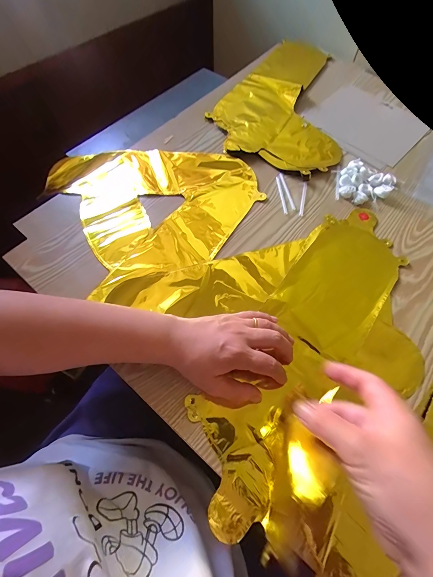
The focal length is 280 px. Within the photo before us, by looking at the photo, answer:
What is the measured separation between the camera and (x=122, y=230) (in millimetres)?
429

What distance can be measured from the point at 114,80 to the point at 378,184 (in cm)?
87.7

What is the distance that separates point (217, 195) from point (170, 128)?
202 millimetres

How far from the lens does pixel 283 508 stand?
0.870ft

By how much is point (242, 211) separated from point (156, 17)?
0.868 metres

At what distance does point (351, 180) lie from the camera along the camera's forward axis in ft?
1.535

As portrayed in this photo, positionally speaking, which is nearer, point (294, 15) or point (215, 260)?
point (215, 260)

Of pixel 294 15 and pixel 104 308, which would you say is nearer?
pixel 104 308

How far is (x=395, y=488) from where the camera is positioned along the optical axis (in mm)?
152

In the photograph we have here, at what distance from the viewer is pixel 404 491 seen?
5.87 inches

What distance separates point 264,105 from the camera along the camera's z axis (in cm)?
57.7

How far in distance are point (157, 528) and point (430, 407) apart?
12.63 inches

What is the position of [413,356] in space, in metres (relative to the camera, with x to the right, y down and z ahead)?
(0.238, 0.082, 0.338)

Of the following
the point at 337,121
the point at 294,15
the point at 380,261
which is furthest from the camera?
the point at 294,15

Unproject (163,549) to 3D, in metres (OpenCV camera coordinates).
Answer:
(-0.051, 0.252, 0.270)

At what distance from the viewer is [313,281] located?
0.384 m

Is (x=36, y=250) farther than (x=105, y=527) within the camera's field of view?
Yes

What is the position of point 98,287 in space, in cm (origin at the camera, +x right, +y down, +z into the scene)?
(-15.8, -0.1, 37.4)

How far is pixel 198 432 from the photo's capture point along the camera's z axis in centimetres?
29.6

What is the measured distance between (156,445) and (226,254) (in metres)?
0.298

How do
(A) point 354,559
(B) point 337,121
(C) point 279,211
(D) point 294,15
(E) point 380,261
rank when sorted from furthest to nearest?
(D) point 294,15
(B) point 337,121
(C) point 279,211
(E) point 380,261
(A) point 354,559

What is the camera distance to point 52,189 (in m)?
0.500

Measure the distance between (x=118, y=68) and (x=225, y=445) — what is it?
3.578 ft
